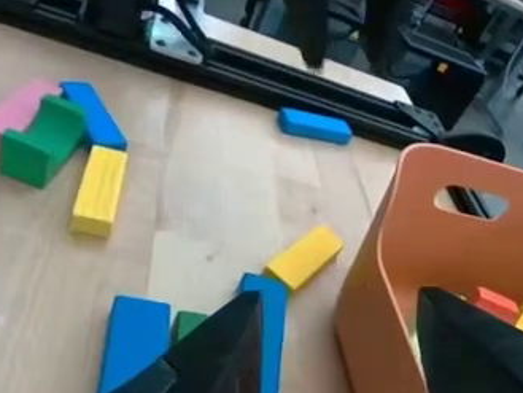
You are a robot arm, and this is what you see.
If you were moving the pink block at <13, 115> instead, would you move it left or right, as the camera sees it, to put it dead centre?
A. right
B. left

A

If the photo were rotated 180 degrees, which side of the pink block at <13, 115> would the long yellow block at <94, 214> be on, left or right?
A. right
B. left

B

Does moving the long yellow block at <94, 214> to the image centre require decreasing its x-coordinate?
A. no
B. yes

A

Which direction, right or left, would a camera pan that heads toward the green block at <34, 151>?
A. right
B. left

B

